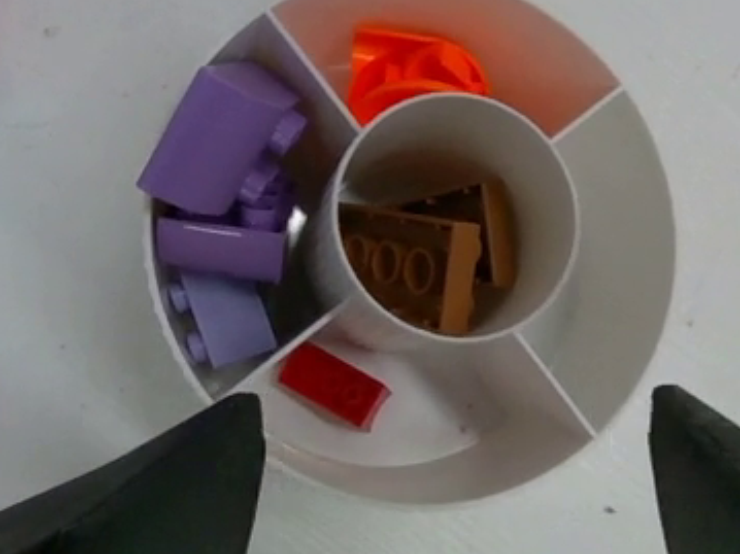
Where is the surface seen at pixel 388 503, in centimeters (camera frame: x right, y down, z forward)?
(0.5, 5.9, 21.0)

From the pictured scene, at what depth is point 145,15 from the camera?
0.309m

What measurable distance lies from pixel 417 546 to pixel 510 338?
119 millimetres

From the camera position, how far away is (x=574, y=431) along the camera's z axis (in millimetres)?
226

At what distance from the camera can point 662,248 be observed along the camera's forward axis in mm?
235

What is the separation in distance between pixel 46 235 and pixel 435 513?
6.71 inches

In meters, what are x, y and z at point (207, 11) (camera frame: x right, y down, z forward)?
(-0.059, -0.098, 0.313)

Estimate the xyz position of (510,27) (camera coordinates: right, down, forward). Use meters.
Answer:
(0.042, -0.075, 0.243)

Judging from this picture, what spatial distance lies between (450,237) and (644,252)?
66 millimetres

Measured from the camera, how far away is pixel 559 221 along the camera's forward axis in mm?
208

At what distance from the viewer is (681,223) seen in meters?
0.337

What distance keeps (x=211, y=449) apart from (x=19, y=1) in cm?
23.6

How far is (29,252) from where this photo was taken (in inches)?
11.59

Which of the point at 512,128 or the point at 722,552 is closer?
the point at 722,552

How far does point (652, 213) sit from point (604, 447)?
12.1cm

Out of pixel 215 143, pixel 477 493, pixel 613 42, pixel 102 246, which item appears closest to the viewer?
pixel 215 143

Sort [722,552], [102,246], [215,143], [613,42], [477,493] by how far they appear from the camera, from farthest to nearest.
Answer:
1. [613,42]
2. [102,246]
3. [477,493]
4. [215,143]
5. [722,552]

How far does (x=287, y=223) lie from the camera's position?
0.226m

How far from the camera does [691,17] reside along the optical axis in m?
0.349

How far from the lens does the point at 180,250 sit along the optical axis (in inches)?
8.51

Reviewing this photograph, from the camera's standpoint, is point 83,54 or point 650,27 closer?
point 83,54

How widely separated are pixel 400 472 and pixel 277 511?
60 millimetres

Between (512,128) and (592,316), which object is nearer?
(512,128)
